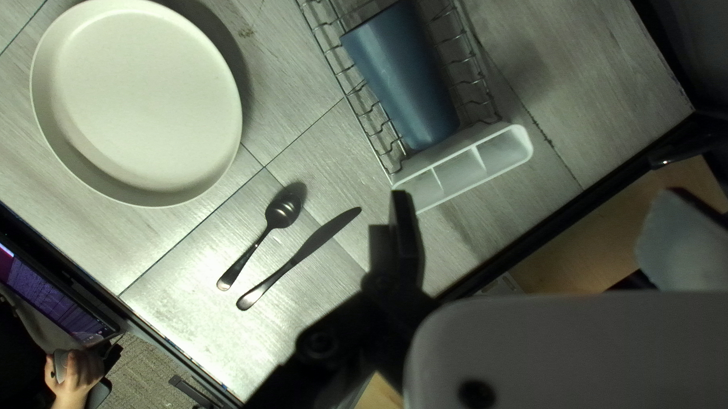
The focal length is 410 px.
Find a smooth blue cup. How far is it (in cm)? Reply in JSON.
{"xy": [390, 51], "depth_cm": 40.9}
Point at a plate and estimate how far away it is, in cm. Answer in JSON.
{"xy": [135, 96], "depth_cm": 51.4}
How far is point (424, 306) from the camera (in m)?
0.099
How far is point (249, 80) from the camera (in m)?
0.508
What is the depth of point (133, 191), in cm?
55.0
